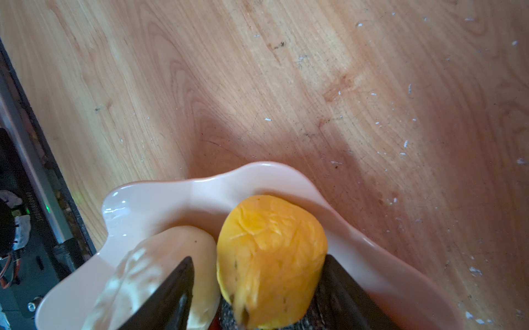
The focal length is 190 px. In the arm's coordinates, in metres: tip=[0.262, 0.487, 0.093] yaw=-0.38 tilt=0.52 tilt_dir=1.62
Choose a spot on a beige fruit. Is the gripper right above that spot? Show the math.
Beige fruit: at (160, 265)
Going straight down, the gripper lands at: (256, 264)
Offset right in the image ≈ -0.051 m
Offset up in the image ≈ -0.003 m
Image right, in the arm's axes = (cos(yaw), sin(yaw)) = (cos(-0.38), sin(-0.38)) = (0.929, -0.371)
Image up, in the arm's axes = (-sin(yaw), cos(yaw)) = (0.371, 0.929)
Move = offset right · image right + offset up · image up = -0.051 · (0.929, -0.371) + (-0.003) · (0.371, 0.929) = (-0.048, 0.016) m
New position = tip + move = (0.262, 0.487) + (-0.048, 0.016) = (0.214, 0.503) m
Length of the move = √((-0.048)² + 0.016²) = 0.051 m
Lined up (within 0.02 m)? 0.051 ≥ 0.02, so no
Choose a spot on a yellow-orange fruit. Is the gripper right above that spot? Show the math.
Yellow-orange fruit: at (272, 251)
Going straight down, the gripper lands at: (256, 264)
Offset right in the image ≈ 0.010 m
Offset up in the image ≈ 0.015 m
Image right, in the arm's axes = (cos(yaw), sin(yaw)) = (cos(-0.38), sin(-0.38)) = (0.929, -0.371)
Image up, in the arm's axes = (-sin(yaw), cos(yaw)) = (0.371, 0.929)
Move = offset right · image right + offset up · image up = 0.010 · (0.929, -0.371) + 0.015 · (0.371, 0.929) = (0.015, 0.010) m
New position = tip + move = (0.262, 0.487) + (0.015, 0.010) = (0.277, 0.497) m
Length of the move = √(0.015² + 0.010²) = 0.018 m
Lined up (within 0.02 m)? 0.018 < 0.02, so yes
